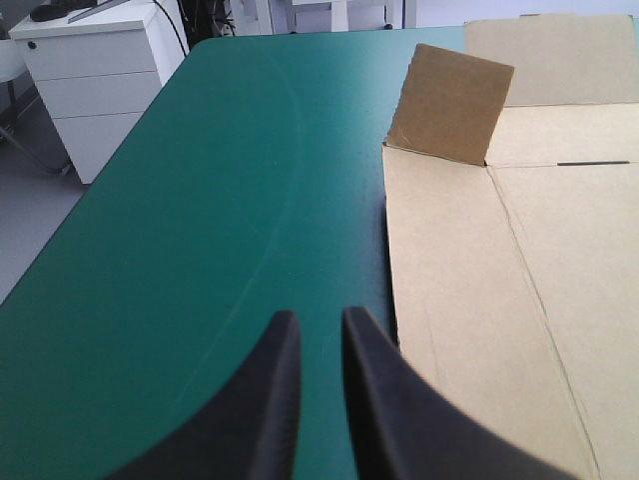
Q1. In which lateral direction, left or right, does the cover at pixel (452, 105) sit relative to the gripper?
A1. right

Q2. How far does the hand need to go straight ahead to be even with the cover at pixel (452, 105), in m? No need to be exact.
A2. 0.32 metres

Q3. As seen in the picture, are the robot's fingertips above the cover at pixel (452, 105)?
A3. no

